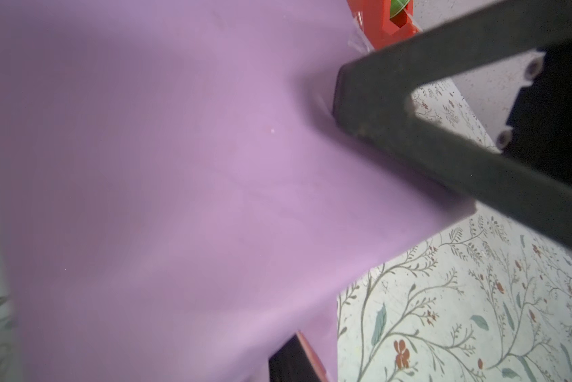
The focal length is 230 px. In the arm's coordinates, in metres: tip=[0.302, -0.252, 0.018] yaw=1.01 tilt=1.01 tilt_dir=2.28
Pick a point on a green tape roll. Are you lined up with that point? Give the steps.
Green tape roll: at (403, 0)
Where the gripper would land if lowered straight down: (232, 316)
Error right in the picture ≈ 0.167 m
Error up in the picture ≈ 0.288 m
Picture right, in the arm's axes = (cos(yaw), sin(yaw)) = (cos(1.01), sin(1.01)) = (0.532, 0.847)
Picture up, in the arm's axes = (-sin(yaw), cos(yaw)) = (-0.847, 0.532)
Move = error right × picture right + error up × picture up = 0.167 × (0.532, 0.847) + 0.288 × (-0.847, 0.532) = (-0.155, 0.295) m
Goal = tip + move = (0.302, -0.252) + (-0.155, 0.295) = (0.147, 0.043) m
Length of the move = √((-0.155)² + 0.295²) = 0.333 m
Lined up (within 0.02 m)? 0.333 ≥ 0.02, so no
